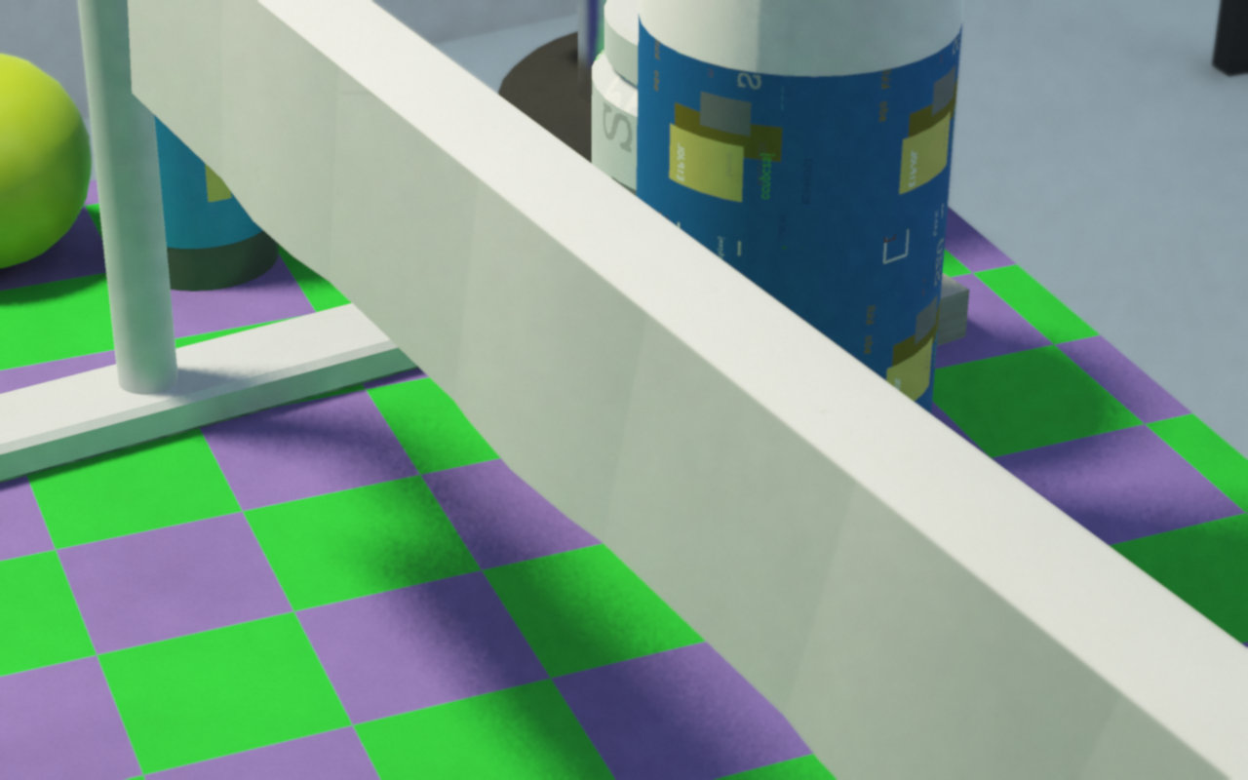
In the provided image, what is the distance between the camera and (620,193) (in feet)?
1.511

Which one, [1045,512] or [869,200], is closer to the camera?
[1045,512]

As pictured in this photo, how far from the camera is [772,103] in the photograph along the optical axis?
56.9 cm

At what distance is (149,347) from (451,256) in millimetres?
244

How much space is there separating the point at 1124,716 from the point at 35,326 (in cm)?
50.7

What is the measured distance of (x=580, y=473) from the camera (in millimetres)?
454

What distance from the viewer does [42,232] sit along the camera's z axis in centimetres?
78.4

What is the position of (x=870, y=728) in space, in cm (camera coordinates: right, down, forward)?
(3.7, 5.2, 38.6)

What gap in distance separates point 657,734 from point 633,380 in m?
0.190

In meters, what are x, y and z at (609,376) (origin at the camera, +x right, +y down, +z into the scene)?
(-0.002, -0.002, 0.438)

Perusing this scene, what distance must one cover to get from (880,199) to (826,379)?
19.1 cm

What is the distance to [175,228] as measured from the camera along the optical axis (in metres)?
0.782

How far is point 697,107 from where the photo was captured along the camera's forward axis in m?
0.578

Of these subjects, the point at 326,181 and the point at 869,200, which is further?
the point at 869,200

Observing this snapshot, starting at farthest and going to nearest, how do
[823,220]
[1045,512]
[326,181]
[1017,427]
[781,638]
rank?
[1017,427]
[823,220]
[326,181]
[781,638]
[1045,512]

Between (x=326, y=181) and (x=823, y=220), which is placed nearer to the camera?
(x=326, y=181)

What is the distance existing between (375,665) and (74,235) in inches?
10.31

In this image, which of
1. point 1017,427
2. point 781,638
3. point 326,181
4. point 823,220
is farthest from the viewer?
point 1017,427

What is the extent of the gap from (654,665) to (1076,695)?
11.43 inches

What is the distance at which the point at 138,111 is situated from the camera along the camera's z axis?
673 mm

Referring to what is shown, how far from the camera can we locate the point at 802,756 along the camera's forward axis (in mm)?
595

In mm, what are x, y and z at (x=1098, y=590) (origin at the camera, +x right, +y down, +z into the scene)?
(65, 28, 350)

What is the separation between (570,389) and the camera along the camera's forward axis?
45.1 cm
